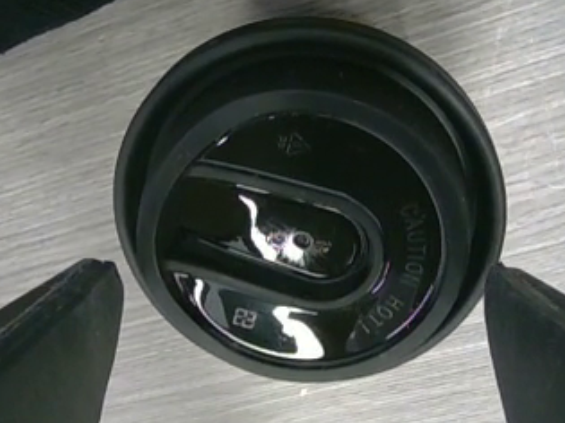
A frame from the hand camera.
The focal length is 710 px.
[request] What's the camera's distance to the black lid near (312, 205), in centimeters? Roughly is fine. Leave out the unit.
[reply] 14
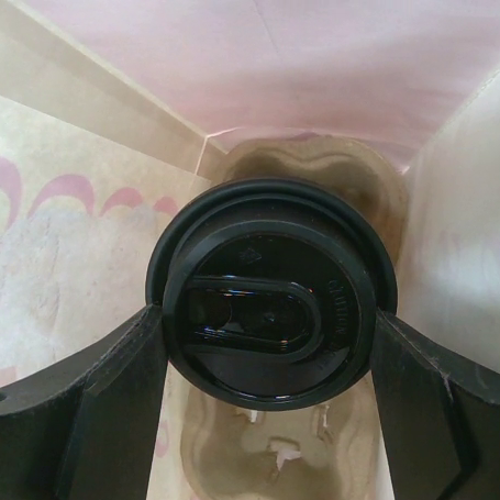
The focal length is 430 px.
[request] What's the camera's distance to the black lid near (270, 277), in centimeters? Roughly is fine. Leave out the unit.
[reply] 14
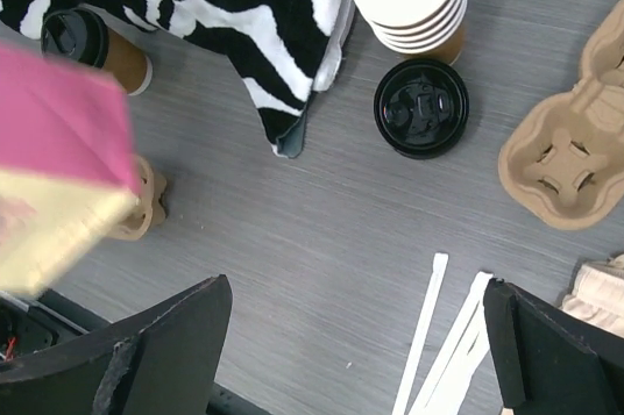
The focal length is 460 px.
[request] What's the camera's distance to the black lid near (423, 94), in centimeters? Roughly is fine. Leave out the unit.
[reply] 44
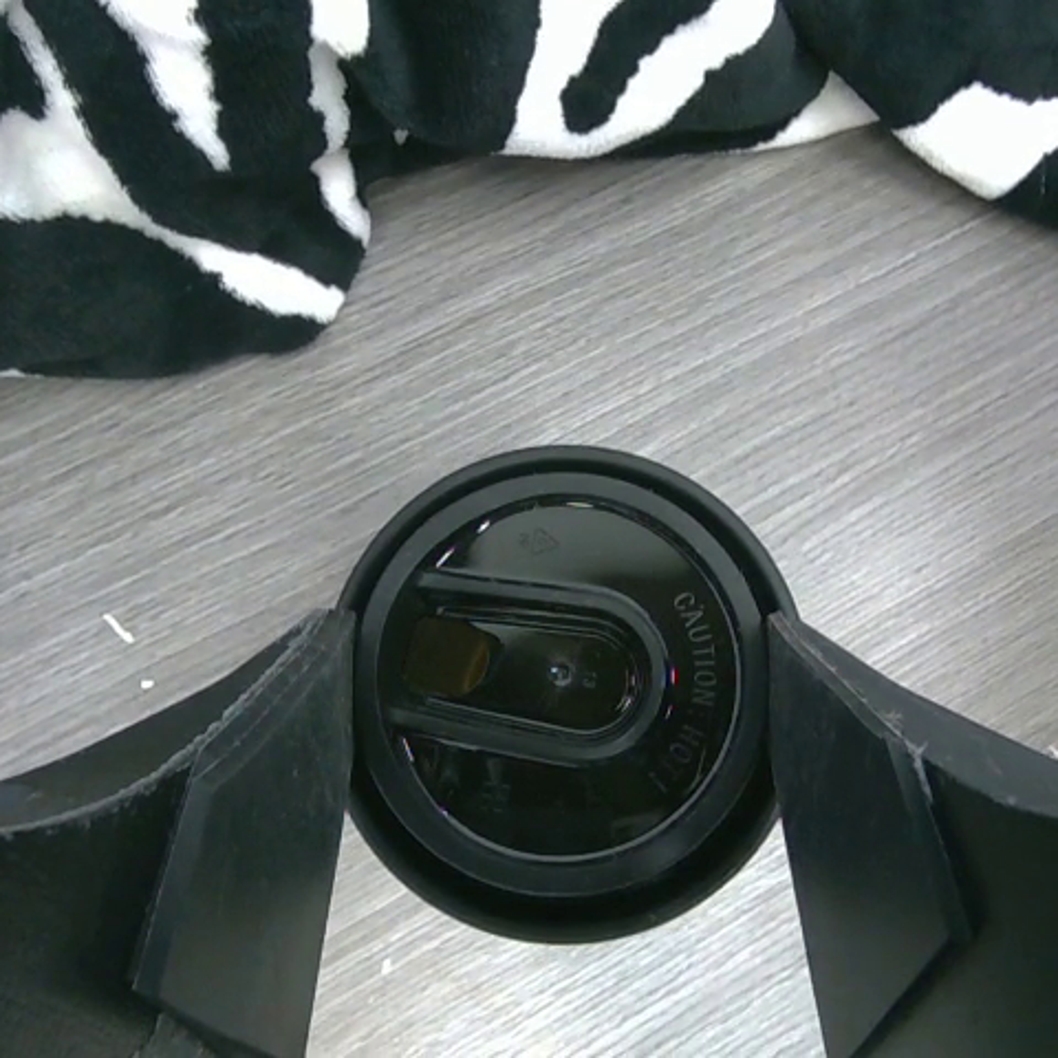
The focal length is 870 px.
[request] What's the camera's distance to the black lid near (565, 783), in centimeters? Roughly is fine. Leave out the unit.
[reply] 14
